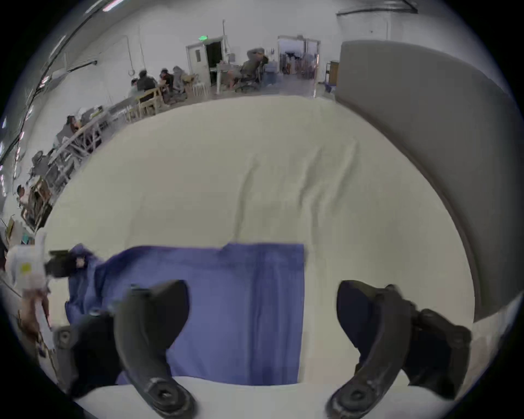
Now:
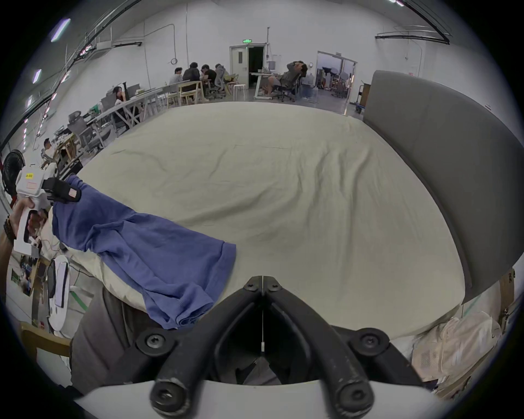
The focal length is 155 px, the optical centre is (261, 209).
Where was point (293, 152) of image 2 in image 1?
[232, 183]
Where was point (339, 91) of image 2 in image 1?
[305, 73]
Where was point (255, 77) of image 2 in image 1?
[215, 73]
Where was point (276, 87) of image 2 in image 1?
[238, 80]
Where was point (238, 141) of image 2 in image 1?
[160, 177]
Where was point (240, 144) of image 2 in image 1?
[161, 183]
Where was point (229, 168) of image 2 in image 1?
[141, 239]
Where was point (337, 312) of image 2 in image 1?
out of view
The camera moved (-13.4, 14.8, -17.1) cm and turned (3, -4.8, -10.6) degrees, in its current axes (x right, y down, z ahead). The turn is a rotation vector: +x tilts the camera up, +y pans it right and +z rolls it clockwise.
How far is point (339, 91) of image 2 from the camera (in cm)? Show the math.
Same point in image 1: (305, 73)
Lens distortion: too large to triangulate
Depth: about 496.9 cm
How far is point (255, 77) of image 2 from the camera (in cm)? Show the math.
Same point in image 1: (215, 73)
Lens distortion: too large to triangulate
Depth: about 516.7 cm
